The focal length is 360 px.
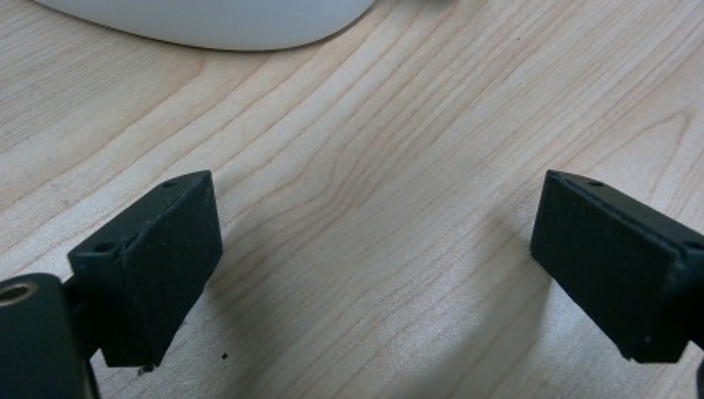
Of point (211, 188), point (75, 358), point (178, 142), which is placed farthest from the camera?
point (178, 142)

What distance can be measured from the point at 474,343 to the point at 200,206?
7.4 cm

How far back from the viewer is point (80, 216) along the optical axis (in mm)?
102

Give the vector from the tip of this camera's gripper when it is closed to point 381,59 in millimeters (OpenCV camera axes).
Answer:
(0, -52, 15)

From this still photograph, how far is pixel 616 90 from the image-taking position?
0.124 meters

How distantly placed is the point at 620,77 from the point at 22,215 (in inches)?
7.71

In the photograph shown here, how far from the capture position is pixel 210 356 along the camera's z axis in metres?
0.088

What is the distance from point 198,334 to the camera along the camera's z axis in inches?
3.56

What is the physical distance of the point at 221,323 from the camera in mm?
91

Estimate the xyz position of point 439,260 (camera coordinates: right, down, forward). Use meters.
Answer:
(0.024, 0.017, 0.099)

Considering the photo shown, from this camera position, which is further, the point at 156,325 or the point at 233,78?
the point at 233,78

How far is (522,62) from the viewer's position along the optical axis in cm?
12.8

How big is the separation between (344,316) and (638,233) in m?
0.065

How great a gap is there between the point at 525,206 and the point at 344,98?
66 mm

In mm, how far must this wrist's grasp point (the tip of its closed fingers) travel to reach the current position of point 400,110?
33

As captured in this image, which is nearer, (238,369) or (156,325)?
(156,325)

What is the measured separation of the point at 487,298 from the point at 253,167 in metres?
0.076

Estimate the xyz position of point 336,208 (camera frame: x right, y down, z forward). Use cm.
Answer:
(-0.5, 0.3, 10.5)

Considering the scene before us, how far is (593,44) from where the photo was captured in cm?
13.2

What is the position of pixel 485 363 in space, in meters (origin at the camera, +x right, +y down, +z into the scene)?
(0.033, 0.040, 0.089)

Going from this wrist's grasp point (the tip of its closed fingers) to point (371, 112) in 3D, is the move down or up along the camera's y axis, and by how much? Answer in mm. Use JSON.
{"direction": "up", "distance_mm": 31}

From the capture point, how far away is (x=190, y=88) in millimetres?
120

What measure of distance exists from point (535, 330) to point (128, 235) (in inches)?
3.72

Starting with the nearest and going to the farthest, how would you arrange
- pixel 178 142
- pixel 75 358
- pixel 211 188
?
pixel 75 358 < pixel 211 188 < pixel 178 142

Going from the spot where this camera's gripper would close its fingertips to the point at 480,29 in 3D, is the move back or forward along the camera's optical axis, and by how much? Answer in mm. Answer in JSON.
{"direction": "forward", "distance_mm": 22}

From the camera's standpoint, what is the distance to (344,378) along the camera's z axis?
0.087m

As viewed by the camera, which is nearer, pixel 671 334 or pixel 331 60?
pixel 671 334
